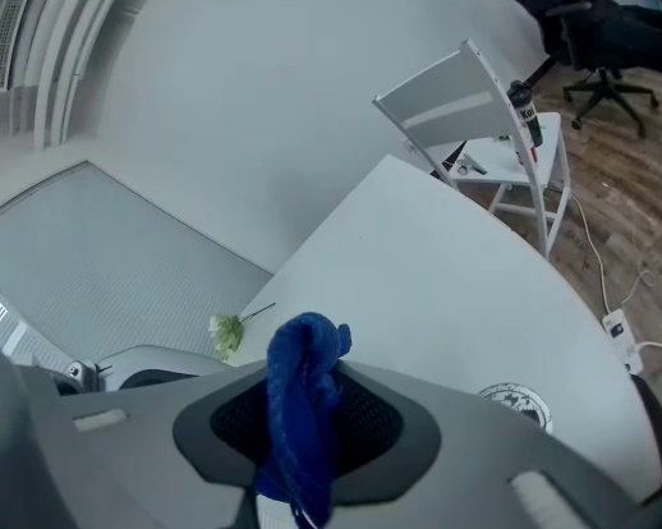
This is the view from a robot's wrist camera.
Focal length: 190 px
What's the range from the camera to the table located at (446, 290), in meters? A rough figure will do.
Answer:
0.16m.
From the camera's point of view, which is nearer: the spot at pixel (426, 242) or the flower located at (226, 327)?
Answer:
The spot at pixel (426, 242).
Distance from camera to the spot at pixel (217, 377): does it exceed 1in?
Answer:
Yes.
